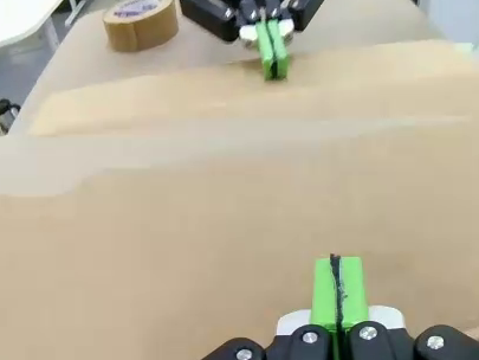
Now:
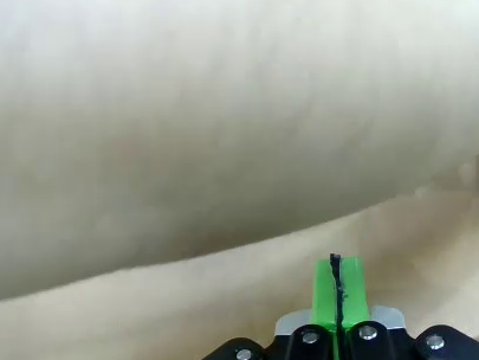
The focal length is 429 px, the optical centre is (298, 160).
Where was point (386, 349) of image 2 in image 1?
on the gripper
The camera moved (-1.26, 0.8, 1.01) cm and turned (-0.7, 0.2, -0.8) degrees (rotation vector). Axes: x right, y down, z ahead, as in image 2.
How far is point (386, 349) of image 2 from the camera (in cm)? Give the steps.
In image 1: it moves with the camera, so can't triangulate
Depth by eye ≈ 9.0 cm
